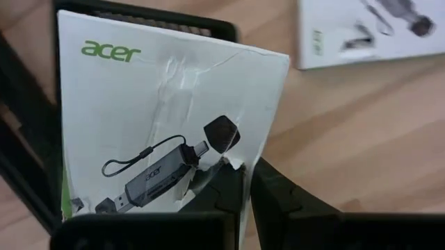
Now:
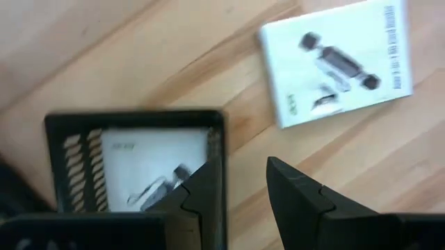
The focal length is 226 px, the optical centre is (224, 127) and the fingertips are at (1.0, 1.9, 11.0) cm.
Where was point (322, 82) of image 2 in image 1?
[359, 19]
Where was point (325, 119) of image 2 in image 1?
[355, 65]
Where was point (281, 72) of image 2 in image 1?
[312, 3]
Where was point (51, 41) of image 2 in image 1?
out of view
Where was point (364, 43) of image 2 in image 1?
out of view
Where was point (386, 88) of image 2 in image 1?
[439, 37]
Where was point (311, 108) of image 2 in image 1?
[340, 50]
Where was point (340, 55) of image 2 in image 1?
out of view
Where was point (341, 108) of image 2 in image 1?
[377, 55]
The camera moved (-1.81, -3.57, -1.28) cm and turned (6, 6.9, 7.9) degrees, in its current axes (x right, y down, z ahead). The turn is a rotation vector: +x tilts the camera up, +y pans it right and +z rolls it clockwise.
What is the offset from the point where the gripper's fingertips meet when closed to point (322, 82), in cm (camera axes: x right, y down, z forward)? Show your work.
In image 1: (359, 19)
Lens distortion: small
Without the rotation = (359, 19) rotated by (-6, -6.9, -7.9) degrees = (307, 38)
Shift in y = 38 - 82 = -44 px
Pixels from centre = 38 - 127 = -89 px
Depth = (focal length * move down - pixels from centre * move ahead) / shift = (226 * (-3.57) - (-89) * (-1.28)) / (-44) = (-806.82 - 113.92) / (-44) = -920.74 / (-44) = 20.9 cm
Right of the camera = (x - centre x) * depth / focal length = (322 - 224) * 20.9 / 226 = 9.1 cm
Down from the camera = (y - centre y) * depth / focal length = (82 - 127) * 20.9 / 226 = -4.2 cm
From the fingertips = (right, down, depth) - fingertips = (9.1, -4.2, 20.9) - (1.0, 1.9, 11.0) = (8.1, -6.1, 9.9) cm
Between the fingers? no
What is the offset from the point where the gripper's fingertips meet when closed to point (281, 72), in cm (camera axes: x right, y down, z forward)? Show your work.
In image 1: (312, 3)
Lens distortion: small
Without the rotation = (312, 3) rotated by (-6, -6.9, -7.9) degrees = (264, 28)
Shift in y = 28 - 72 = -44 px
Pixels from centre = 28 - 127 = -99 px
Depth = (focal length * move down - pixels from centre * move ahead) / shift = (226 * (-3.57) - (-99) * (-1.28)) / (-44) = (-806.82 - 126.72) / (-44) = -933.54 / (-44) = 21.2 cm
Right of the camera = (x - centre x) * depth / focal length = (281 - 224) * 21.2 / 226 = 5.3 cm
Down from the camera = (y - centre y) * depth / focal length = (72 - 127) * 21.2 / 226 = -5.2 cm
From the fingertips = (right, down, depth) - fingertips = (5.3, -5.2, 21.2) - (1.0, 1.9, 11.0) = (4.3, -7.1, 10.2) cm
Between the fingers? no
